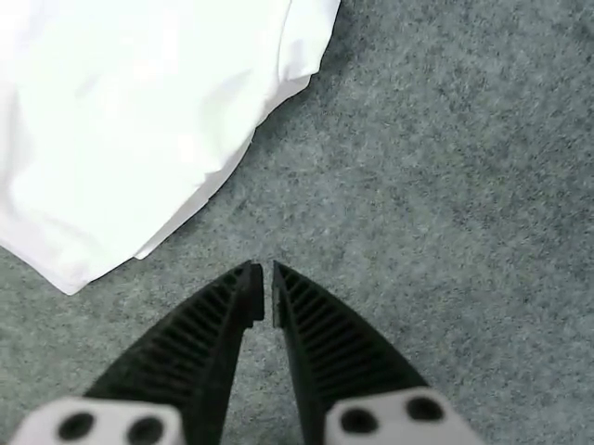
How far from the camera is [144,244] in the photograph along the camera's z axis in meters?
0.22

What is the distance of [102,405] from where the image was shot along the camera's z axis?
77 mm

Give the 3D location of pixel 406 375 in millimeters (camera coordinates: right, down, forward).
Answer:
(23, 33, 86)

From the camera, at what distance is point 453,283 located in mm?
243

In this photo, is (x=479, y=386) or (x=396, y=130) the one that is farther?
(x=479, y=386)

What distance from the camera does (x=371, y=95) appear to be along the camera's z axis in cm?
20.7

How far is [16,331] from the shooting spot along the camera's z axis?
24.9 centimetres

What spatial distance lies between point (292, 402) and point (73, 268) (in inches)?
6.12

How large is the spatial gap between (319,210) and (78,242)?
0.13 meters

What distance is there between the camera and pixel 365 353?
0.09 meters

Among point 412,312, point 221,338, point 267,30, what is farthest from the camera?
point 412,312

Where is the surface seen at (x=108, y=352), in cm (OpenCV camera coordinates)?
(-11.0, 8.2, 25.5)

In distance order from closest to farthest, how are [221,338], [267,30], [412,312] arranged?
1. [221,338]
2. [267,30]
3. [412,312]

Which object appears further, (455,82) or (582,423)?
(582,423)

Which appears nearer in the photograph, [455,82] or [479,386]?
[455,82]

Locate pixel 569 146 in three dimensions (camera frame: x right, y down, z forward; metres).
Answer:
(0.143, -0.036, 0.217)

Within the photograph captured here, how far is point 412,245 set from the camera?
0.23 meters

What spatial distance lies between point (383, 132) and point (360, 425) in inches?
6.43

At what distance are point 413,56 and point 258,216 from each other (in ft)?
0.36

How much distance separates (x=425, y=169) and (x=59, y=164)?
0.617 ft

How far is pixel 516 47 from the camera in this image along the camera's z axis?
0.658ft

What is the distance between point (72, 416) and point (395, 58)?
19.0cm

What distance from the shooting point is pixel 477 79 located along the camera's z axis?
205 mm
